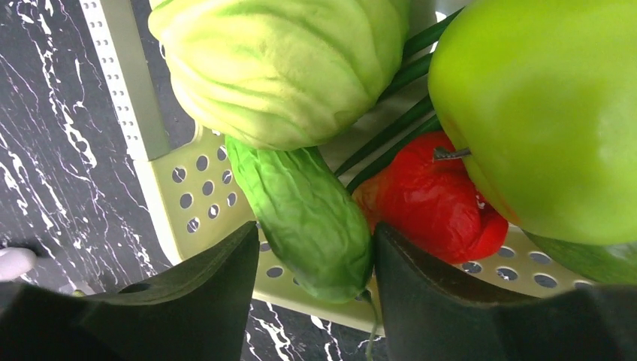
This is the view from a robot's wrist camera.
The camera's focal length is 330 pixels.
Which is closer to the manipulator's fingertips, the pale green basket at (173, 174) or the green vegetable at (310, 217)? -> The green vegetable
